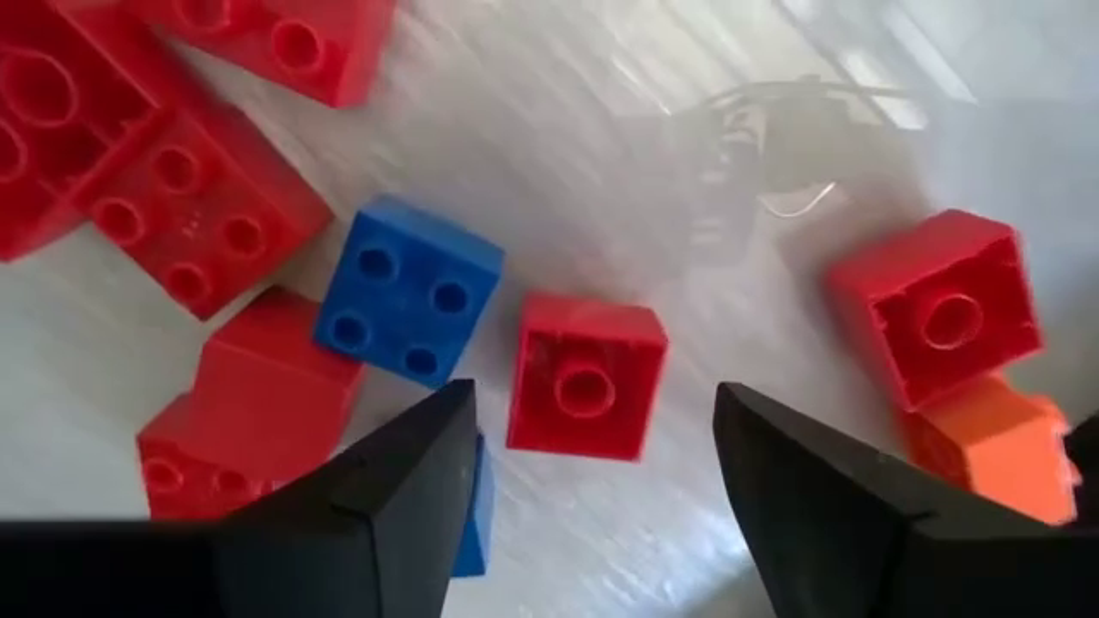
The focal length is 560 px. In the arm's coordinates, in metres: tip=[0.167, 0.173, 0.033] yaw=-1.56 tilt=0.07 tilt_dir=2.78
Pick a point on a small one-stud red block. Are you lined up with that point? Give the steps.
Small one-stud red block: pixel (584, 378)
Going straight down, the gripper lands at: (595, 367)
Gap right in the image ~ -0.002 m
Gap up in the image ~ -0.004 m
Image right, in the arm's axes = (cos(yaw), sin(yaw)) = (cos(-1.56), sin(-1.56)) = (0.011, -1.000)
Image up, in the arm's axes = (-sin(yaw), cos(yaw)) = (1.000, 0.011)
Move = gap right * image right + gap up * image up = -0.002 * (0.011, -1.000) + (-0.004) * (1.000, 0.011) = (-0.004, 0.002) m
Target = tip + move = (0.167, 0.173) + (-0.004, 0.002) = (0.163, 0.175) m
Length of the move = sqrt((-0.004)**2 + 0.002**2) = 0.004 m
Lined up (within 0.02 m)? 0.004 < 0.02, so yes
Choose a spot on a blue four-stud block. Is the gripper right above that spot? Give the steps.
Blue four-stud block: pixel (409, 294)
Going straight down, the gripper lands at: (595, 367)
Gap right in the image ~ -0.040 m
Gap up in the image ~ 0.016 m
Image right, in the arm's axes = (cos(yaw), sin(yaw)) = (cos(-1.56), sin(-1.56)) = (0.011, -1.000)
Image up, in the arm's axes = (-sin(yaw), cos(yaw)) = (1.000, 0.011)
Move = gap right * image right + gap up * image up = -0.040 * (0.011, -1.000) + 0.016 * (1.000, 0.011) = (0.016, 0.040) m
Target = tip + move = (0.167, 0.173) + (0.016, 0.040) = (0.183, 0.213) m
Length of the move = sqrt(0.016**2 + 0.040**2) = 0.043 m
Lined up (within 0.02 m)? 0.043 >= 0.02, so no
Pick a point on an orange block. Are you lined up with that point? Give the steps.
Orange block: pixel (1007, 450)
Going straight down, the gripper lands at: (595, 367)
Gap right in the image ~ 0.095 m
Gap up in the image ~ -0.020 m
Image right, in the arm's axes = (cos(yaw), sin(yaw)) = (cos(-1.56), sin(-1.56)) = (0.011, -1.000)
Image up, in the arm's axes = (-sin(yaw), cos(yaw)) = (1.000, 0.011)
Move = gap right * image right + gap up * image up = 0.095 * (0.011, -1.000) + (-0.020) * (1.000, 0.011) = (-0.019, -0.095) m
Target = tip + move = (0.167, 0.173) + (-0.019, -0.095) = (0.148, 0.078) m
Length of the move = sqrt((-0.019)**2 + (-0.095)**2) = 0.097 m
Lined up (within 0.02 m)? 0.097 >= 0.02, so no
